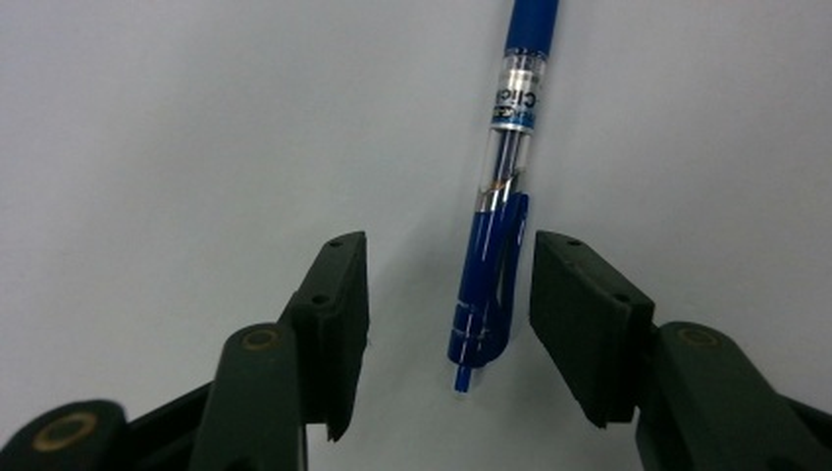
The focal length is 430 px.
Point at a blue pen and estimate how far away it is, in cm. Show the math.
Location: (499, 222)
Edges: (479, 190), (527, 200)
Apparent size = sqrt((527 - 479)**2 + (200 - 190)**2) = 49 px
Actual size ~ 1.4 cm
Distance = focal length * actual size / apparent size = 430 * 1.4 / 49 = 12.3 cm
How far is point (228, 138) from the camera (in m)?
0.139
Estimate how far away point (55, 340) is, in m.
0.156
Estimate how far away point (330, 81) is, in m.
0.132
